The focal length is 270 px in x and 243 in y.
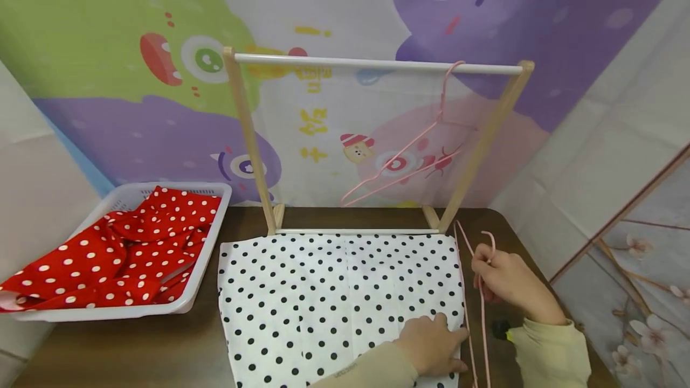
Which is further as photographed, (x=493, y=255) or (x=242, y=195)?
(x=242, y=195)

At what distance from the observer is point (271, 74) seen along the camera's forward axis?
456 mm

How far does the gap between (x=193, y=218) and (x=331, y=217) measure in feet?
1.184

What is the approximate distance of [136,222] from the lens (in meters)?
0.596

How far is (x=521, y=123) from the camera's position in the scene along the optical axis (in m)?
0.590

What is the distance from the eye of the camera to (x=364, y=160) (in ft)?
2.013

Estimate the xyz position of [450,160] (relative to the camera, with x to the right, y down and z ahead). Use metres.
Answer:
(0.245, -0.090, 0.645)

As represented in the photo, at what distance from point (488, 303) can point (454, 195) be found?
0.265m

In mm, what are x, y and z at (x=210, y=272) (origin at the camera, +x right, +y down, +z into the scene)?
(-293, 185, 580)

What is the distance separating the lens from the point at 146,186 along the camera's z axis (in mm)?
649

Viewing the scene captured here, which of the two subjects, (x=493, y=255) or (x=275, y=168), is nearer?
(x=493, y=255)

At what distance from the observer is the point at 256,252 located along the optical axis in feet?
2.053

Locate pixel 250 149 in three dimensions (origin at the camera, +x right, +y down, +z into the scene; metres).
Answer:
(-0.168, -0.087, 0.466)

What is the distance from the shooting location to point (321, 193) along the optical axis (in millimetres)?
721

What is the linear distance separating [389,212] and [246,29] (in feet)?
2.178

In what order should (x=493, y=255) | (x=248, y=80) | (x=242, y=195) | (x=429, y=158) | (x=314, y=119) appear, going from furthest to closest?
(x=242, y=195)
(x=429, y=158)
(x=314, y=119)
(x=248, y=80)
(x=493, y=255)

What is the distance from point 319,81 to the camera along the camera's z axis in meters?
0.467

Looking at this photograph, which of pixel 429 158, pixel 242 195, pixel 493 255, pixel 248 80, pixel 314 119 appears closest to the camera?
pixel 493 255

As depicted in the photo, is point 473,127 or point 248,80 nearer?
point 248,80

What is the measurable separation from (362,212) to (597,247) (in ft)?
1.777

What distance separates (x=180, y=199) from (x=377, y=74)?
0.537 m

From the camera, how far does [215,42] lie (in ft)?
1.384

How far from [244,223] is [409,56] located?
1.830 ft
